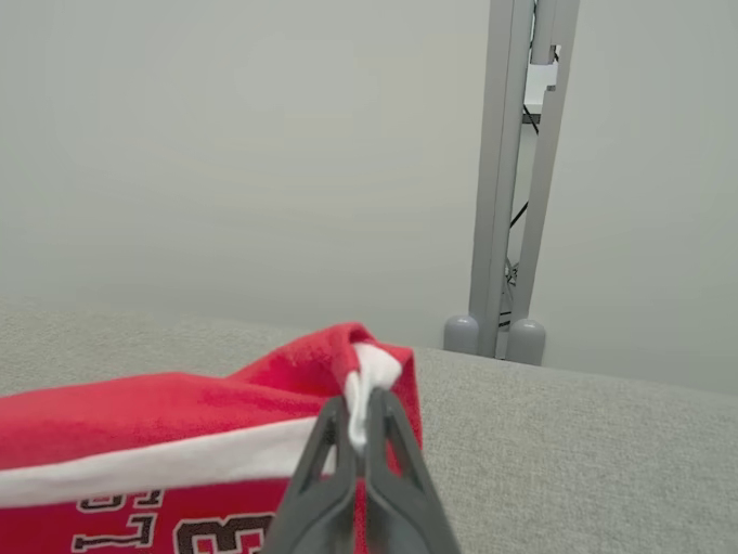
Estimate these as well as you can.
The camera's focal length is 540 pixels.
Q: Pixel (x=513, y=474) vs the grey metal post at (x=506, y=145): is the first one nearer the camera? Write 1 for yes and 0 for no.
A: 1
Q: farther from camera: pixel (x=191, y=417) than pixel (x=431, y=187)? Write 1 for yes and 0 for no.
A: 0
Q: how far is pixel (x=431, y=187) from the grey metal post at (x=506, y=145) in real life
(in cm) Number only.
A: 8.0
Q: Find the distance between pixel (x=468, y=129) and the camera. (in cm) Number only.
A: 52.8
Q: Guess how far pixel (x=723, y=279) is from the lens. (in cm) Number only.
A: 51.7
